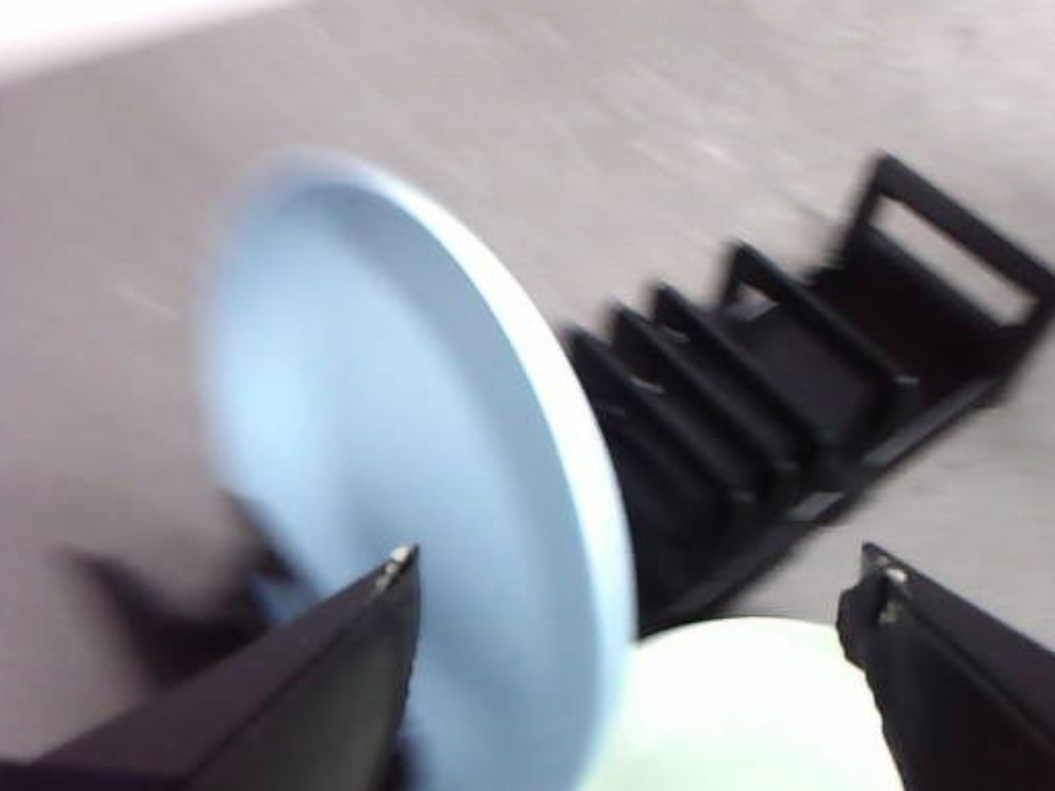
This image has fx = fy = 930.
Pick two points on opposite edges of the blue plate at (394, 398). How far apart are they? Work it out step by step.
Actual size ≈ 18.7 cm
Opposite edges: (257, 187), (593, 755)
Size in pixels = √((593 - 257)² + (755 - 187)²) = 660 px
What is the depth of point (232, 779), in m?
0.081
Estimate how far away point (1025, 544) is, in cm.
42.8
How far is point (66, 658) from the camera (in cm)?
34.8
